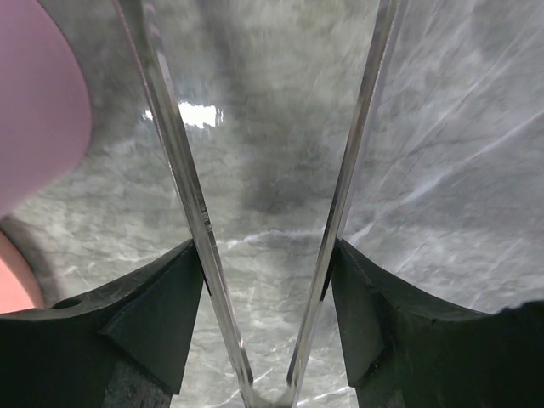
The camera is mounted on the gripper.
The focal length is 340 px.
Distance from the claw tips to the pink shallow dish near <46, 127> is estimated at 0.098 m.
